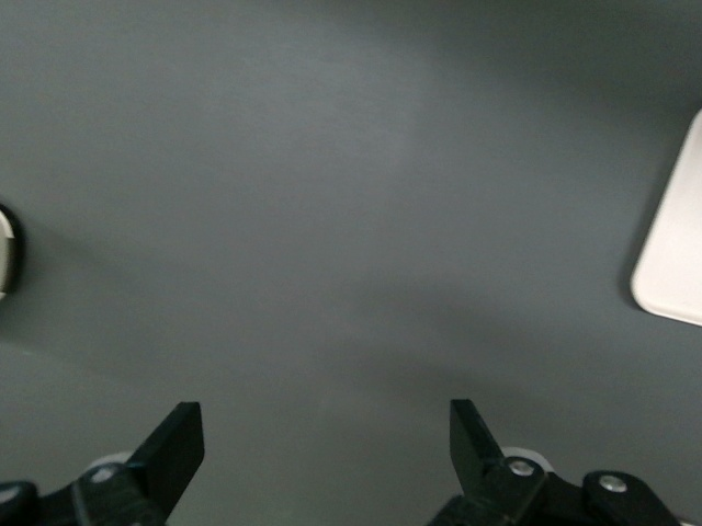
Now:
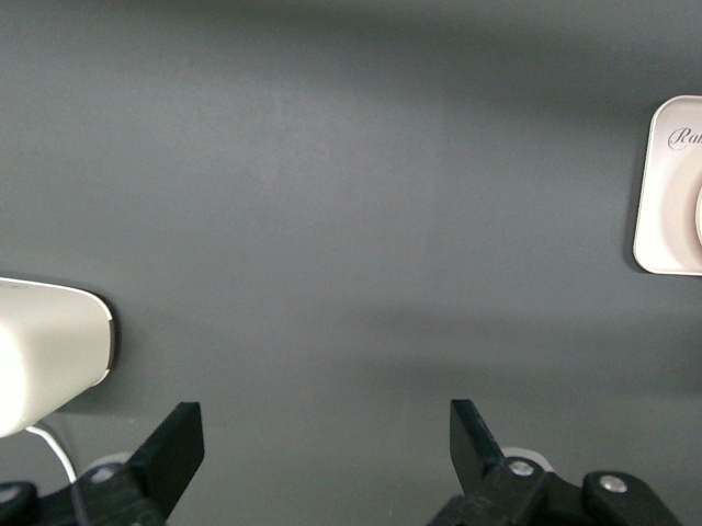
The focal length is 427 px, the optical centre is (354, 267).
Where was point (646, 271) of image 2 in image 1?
[641, 308]
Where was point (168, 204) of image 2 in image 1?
[91, 118]
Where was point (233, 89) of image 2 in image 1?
out of view
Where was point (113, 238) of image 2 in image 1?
[26, 145]
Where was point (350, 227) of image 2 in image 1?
[293, 185]
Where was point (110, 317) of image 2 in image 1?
[10, 234]
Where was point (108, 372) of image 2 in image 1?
[3, 295]
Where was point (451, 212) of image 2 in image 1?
[416, 190]
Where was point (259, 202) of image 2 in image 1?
[193, 135]
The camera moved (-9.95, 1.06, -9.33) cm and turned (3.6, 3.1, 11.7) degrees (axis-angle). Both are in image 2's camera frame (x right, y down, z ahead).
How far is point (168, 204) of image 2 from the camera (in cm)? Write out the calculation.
Match in image 1: (91, 118)
Lens distortion: small
Without the rotation = (91, 118) rotated by (-3.6, -3.1, -11.7) degrees = (40, 202)
Shift in x = 40 - 168 = -128 px
Pixels from centre = 40 - 354 = -314 px
Depth = (focal length * move right - pixels from centre * move ahead) / shift = (427 * (-9.95) - (-314) * (-9.33)) / (-128) = (-4248.65 - 2929.62) / (-128) = -7178.27 / (-128) = 56.1 cm
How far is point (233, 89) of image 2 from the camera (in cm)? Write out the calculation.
Match in image 1: out of view, so can't triangulate
Estimated depth ≈ 52.9 cm
